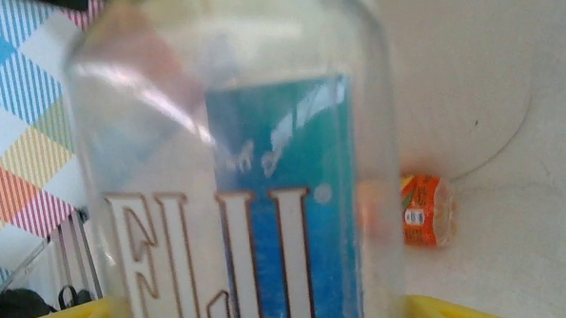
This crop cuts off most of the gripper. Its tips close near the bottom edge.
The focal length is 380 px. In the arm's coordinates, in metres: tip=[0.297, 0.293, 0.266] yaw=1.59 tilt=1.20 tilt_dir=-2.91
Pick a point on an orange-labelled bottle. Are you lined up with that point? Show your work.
Orange-labelled bottle: pixel (426, 211)
Going straight down, the gripper lands at: (265, 316)
Gap right in the picture ≈ 0.036 m
Gap up in the picture ≈ 0.128 m
Picture right, in the arm's axes = (cos(yaw), sin(yaw)) = (cos(1.59), sin(1.59)) = (-0.019, 1.000)
Picture up, in the arm's axes = (-sin(yaw), cos(yaw)) = (-1.000, -0.019)
Move = gap right × picture right + gap up × picture up = 0.036 × (-0.019, 1.000) + 0.128 × (-1.000, -0.019) = (-0.129, 0.034) m
Goal = tip + move = (0.297, 0.293) + (-0.129, 0.034) = (0.168, 0.327) m
Distance to move = √((-0.129)² + 0.034²) = 0.133 m
Lined up (within 0.02 m)? 0.133 ≥ 0.02, so no
